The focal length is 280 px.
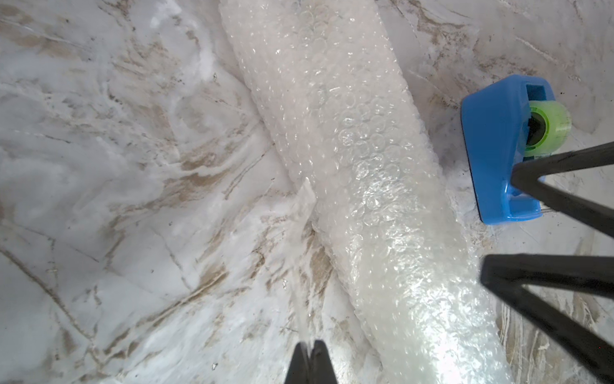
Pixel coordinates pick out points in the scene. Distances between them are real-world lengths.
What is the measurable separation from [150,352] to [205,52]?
0.19 meters

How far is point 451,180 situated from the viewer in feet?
0.86

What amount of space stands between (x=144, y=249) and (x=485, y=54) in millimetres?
362

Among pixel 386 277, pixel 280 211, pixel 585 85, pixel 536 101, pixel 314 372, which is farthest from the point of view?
pixel 585 85

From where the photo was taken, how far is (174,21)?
204mm

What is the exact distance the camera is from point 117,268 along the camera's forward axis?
170mm

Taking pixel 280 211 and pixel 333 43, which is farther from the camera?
pixel 280 211

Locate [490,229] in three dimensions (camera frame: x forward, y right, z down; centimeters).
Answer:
(26.9, 17.6, 3.4)

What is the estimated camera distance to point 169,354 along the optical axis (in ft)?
0.56

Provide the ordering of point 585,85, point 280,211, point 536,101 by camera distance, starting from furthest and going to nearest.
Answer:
1. point 585,85
2. point 536,101
3. point 280,211

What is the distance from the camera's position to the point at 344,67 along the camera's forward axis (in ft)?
0.59

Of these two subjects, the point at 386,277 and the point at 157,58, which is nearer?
the point at 386,277

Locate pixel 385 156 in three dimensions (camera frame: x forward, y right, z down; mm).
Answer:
(175, 49, -20)

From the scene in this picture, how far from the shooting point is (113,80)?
18.5 cm

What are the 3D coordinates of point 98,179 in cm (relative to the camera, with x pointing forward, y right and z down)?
(17.5, -12.9, -0.7)

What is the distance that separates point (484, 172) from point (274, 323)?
219mm

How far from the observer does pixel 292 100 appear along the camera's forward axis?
0.570 ft

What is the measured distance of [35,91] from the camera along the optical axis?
17.1 cm

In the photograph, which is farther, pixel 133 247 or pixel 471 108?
pixel 471 108

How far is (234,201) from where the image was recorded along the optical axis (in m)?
0.20

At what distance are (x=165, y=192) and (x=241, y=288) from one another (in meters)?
0.08

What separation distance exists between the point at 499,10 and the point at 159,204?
0.40 m

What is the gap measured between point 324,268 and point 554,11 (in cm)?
42.1
